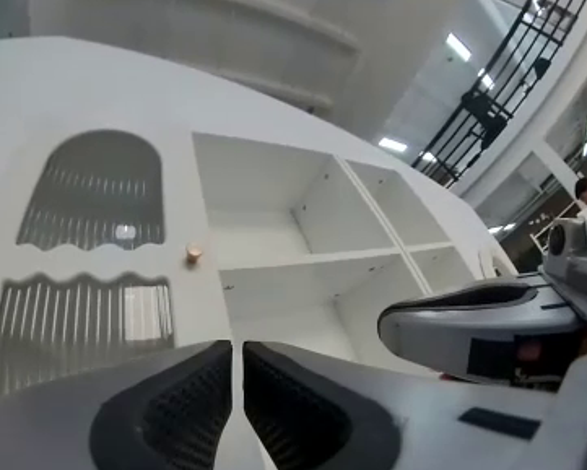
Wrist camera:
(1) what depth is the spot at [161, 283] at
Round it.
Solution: about 0.2 metres
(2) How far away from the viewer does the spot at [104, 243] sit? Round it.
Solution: about 0.2 metres
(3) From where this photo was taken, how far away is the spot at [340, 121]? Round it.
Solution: about 5.3 metres
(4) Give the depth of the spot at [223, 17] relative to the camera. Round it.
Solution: about 2.9 metres
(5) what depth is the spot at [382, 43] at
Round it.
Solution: about 3.9 metres
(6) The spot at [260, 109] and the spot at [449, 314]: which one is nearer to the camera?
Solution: the spot at [449, 314]
